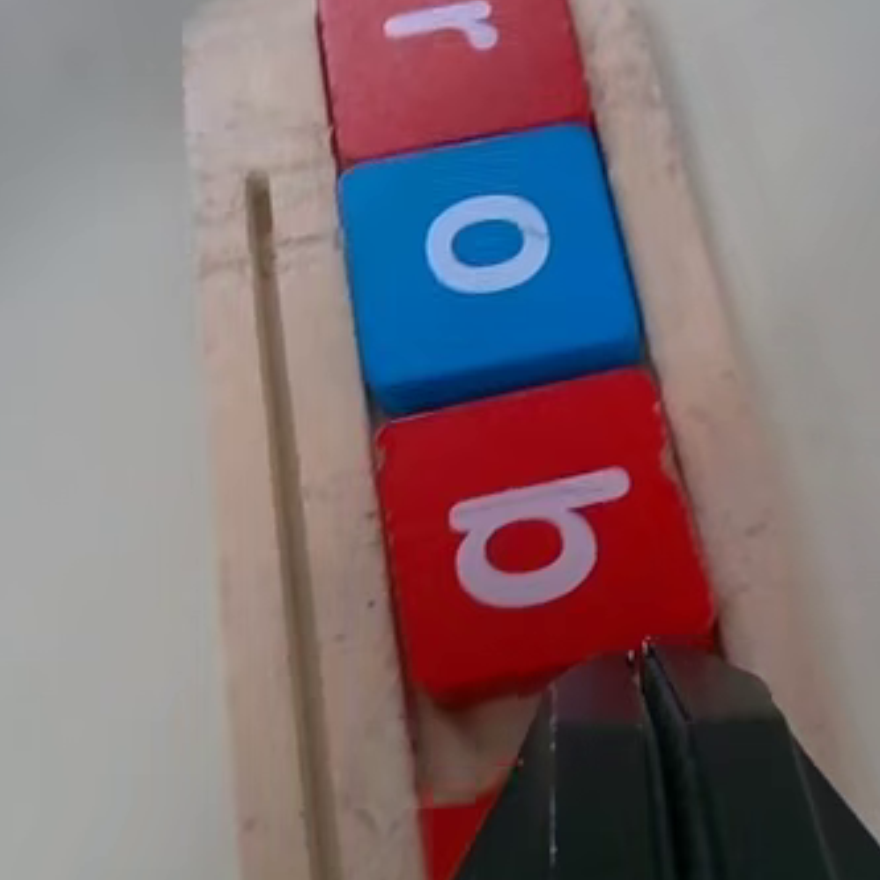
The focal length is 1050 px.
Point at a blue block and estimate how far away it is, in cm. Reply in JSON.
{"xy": [482, 247], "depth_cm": 12.2}
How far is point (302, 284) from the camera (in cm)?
12.7
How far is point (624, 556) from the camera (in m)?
0.108
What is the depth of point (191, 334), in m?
0.133
